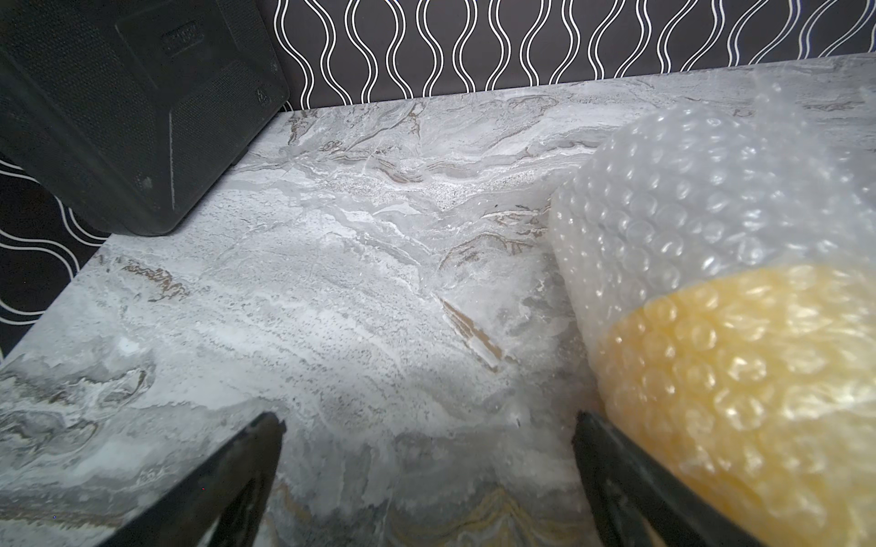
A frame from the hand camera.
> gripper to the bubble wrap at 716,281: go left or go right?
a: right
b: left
a
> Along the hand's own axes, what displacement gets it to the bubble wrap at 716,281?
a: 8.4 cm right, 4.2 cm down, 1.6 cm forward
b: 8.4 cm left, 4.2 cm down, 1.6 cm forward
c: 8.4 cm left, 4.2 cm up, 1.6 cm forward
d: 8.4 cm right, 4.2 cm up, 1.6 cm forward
d
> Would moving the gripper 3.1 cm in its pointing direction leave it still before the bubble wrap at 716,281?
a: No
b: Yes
a
